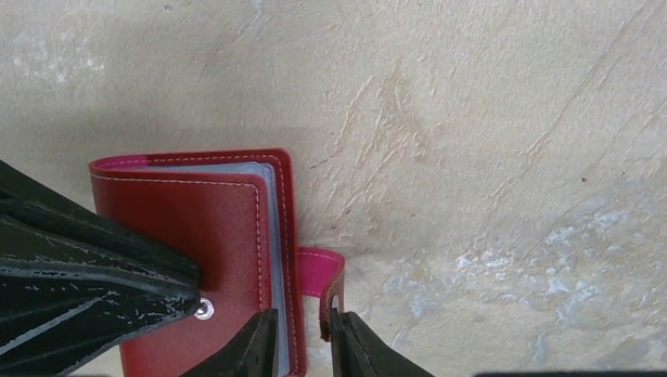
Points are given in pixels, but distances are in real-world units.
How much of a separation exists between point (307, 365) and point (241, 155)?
0.099 m

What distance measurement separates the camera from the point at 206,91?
182 mm

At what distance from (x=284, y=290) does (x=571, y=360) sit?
0.419 feet

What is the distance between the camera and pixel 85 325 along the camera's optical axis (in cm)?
13.5

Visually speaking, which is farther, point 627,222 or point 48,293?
point 627,222

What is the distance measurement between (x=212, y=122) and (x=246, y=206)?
46 millimetres

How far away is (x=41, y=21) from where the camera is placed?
0.178 metres

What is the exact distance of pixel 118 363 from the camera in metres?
0.213

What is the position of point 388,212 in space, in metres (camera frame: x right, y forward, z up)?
(0.022, 0.190, -0.010)

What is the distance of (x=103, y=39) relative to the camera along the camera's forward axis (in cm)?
17.9

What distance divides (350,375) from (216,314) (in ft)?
0.277

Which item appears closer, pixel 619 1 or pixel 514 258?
pixel 619 1

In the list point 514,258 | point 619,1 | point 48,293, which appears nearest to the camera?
point 48,293

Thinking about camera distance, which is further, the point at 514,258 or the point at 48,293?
the point at 514,258

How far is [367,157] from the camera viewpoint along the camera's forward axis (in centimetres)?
18.6

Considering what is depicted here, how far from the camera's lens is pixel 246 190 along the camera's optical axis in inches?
6.16

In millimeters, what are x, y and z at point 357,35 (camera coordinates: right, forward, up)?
(8, 176, 56)

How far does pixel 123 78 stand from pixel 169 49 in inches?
0.88

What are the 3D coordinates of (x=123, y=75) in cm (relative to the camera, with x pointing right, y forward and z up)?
(-8.2, 18.2, 4.4)

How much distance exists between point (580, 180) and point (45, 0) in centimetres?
21.6

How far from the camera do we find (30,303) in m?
0.120

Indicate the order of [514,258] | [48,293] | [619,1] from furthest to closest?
[514,258] > [619,1] > [48,293]

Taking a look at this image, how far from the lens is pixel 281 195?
184 millimetres
